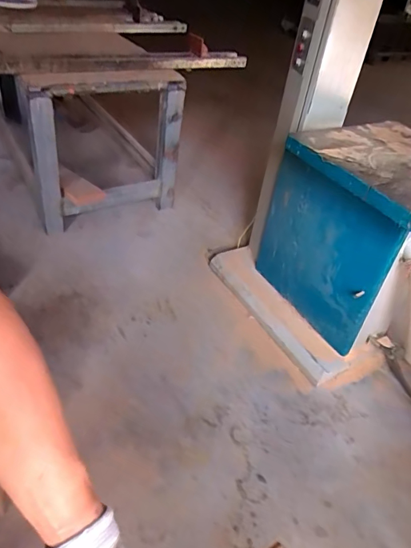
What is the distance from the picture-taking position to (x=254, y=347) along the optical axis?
1.786 meters

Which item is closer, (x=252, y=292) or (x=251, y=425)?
(x=251, y=425)

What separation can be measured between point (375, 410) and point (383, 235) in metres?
0.693

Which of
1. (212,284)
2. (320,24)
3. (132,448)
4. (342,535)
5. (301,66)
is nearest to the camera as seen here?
(342,535)

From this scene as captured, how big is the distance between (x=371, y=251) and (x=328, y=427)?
2.102ft

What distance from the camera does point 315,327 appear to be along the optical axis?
5.869 feet

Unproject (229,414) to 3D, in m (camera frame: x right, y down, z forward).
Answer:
(0.085, 0.496, 1.533)

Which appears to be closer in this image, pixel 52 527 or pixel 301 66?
pixel 52 527

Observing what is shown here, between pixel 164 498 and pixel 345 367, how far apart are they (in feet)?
2.761

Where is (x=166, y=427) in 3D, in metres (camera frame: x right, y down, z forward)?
(-0.133, 0.517, 1.470)

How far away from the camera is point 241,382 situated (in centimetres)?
164.1

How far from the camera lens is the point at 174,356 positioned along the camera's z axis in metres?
1.710

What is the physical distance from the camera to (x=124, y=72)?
2.159 metres

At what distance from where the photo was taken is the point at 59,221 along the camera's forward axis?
7.275ft

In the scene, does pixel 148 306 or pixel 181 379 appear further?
pixel 148 306

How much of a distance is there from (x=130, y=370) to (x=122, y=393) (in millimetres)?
112

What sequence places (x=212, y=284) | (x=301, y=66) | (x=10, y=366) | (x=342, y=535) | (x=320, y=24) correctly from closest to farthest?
1. (x=10, y=366)
2. (x=342, y=535)
3. (x=320, y=24)
4. (x=301, y=66)
5. (x=212, y=284)

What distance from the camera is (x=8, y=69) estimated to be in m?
1.832

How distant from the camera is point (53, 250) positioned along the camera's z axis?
7.124ft

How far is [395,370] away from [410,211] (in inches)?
34.51

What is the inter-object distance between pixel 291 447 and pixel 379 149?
3.491 feet

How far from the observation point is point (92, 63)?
6.725 ft

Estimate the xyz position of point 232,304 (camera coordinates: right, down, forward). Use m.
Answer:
(0.124, 0.139, 1.947)
